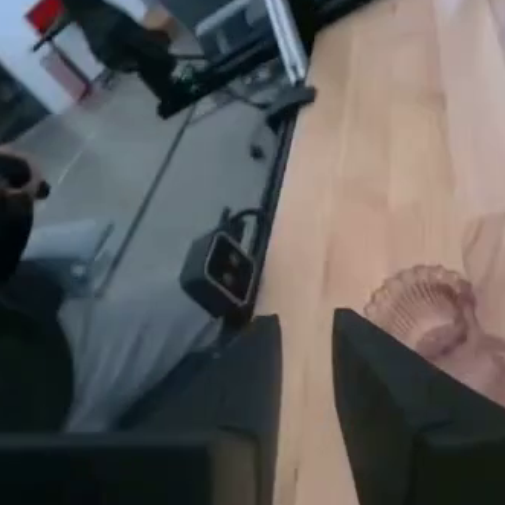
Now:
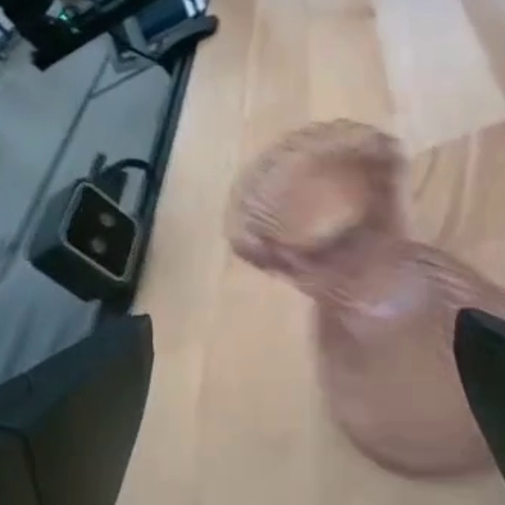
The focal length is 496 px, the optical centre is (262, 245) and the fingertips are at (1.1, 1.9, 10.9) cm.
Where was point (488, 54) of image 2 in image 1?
out of view
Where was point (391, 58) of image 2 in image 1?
[455, 141]
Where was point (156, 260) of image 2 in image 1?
[267, 288]
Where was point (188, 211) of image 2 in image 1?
[291, 252]
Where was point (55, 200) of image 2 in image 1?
[200, 243]
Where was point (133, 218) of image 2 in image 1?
[250, 257]
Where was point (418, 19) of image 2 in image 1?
[479, 108]
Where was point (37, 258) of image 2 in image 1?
[186, 286]
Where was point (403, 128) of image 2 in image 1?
[460, 201]
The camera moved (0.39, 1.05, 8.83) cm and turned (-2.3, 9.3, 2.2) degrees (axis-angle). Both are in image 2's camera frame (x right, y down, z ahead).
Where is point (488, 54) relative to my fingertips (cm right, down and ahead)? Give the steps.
In image 1: out of view, so can't triangulate
Estimated depth ≈ 23.1 cm
Right of the camera ≈ 10.7 cm
Down from the camera ≈ -9.0 cm
Offset = (right, down, depth) - fingertips = (10.7, -9.0, 23.1) - (1.1, 1.9, 10.9) = (9.6, -10.9, 12.2) cm
Between the fingers? no
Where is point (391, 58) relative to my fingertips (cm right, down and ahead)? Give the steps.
In image 1: (455, 141)
Lens distortion: small
Without the rotation = (455, 141) rotated by (2.3, -9.3, -2.2) degrees = (364, 120)
Disparity in y = 120 - 58 = 62 px
Pixels from centre = 120 - 245 = -125 px
Depth = (focal length * move down - pixels from centre * move ahead) / disparity = (496 * 1.05 - (-125) * 8.83) / 62 = (520.8 - (-1103.75)) / 62 = 1624.55 / 62 = 26.2 cm
Right of the camera = (x - centre x) * depth / focal length = (391 - 262) * 26.2 / 496 = 6.8 cm
Down from the camera = (y - centre y) * depth / focal length = (58 - 245) * 26.2 / 496 = -9.9 cm
Offset = (right, down, depth) - fingertips = (6.8, -9.9, 26.2) - (1.1, 1.9, 10.9) = (5.7, -11.8, 15.3) cm
Between the fingers? no
